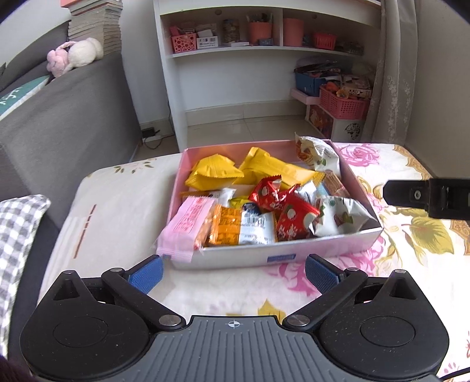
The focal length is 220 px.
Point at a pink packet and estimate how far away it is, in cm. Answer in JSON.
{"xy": [185, 234], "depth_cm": 20.5}
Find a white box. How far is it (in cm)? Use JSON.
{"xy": [203, 43], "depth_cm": 77.7}
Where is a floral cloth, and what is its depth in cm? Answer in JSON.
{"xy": [115, 220], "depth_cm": 30.9}
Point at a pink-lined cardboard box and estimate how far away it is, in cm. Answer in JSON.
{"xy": [213, 257], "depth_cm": 22.9}
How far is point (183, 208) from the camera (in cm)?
24.4
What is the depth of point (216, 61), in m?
0.959
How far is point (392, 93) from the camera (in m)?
0.611
